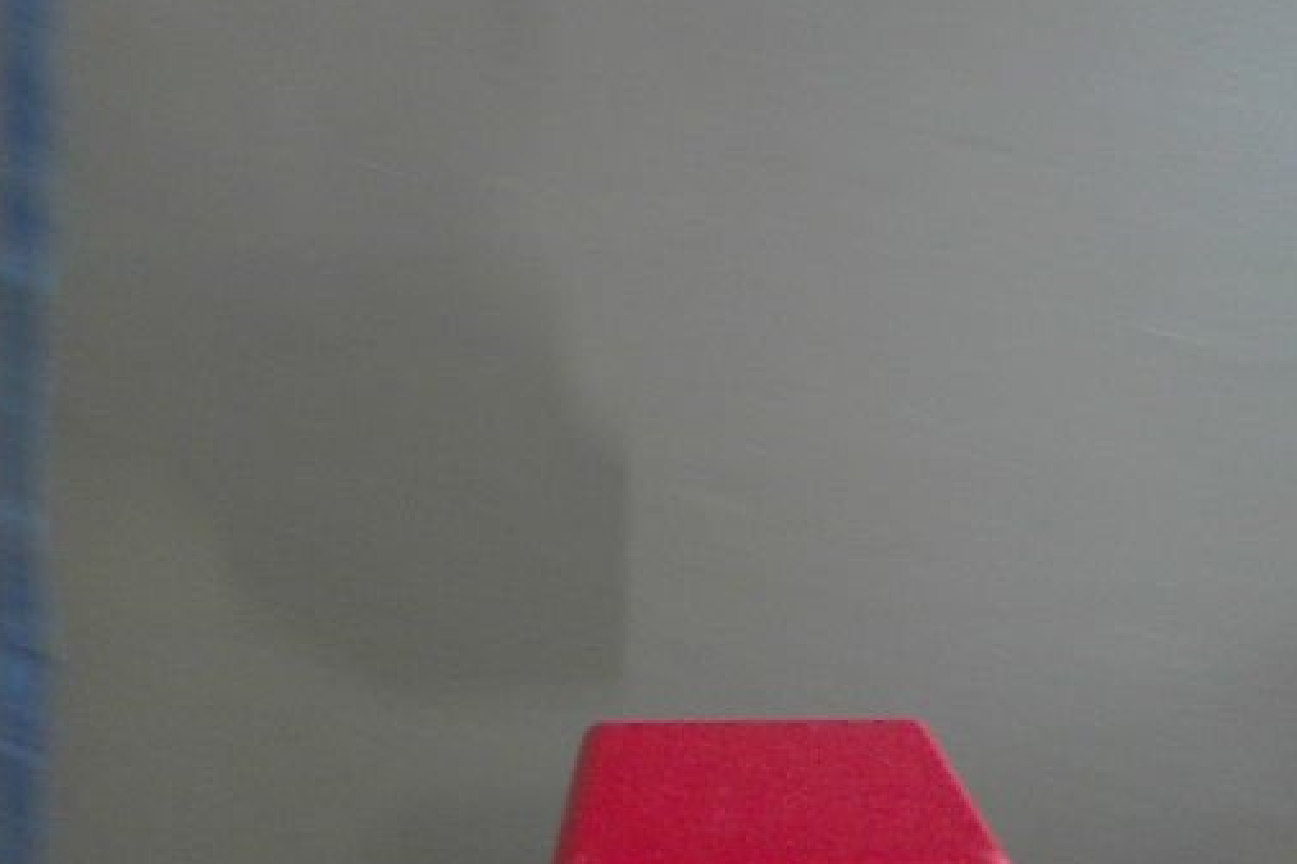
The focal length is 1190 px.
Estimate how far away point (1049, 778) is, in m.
0.240
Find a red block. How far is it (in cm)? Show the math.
Location: (703, 826)
Edges: (565, 825), (983, 825)
Apparent size = 983 - 565 = 418 px
Physical size ~ 5.0 cm
Distance = focal length * physical size / apparent size = 1190 * 5.0 / 418 = 14.2 cm
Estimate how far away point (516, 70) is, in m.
0.234
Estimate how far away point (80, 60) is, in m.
0.230
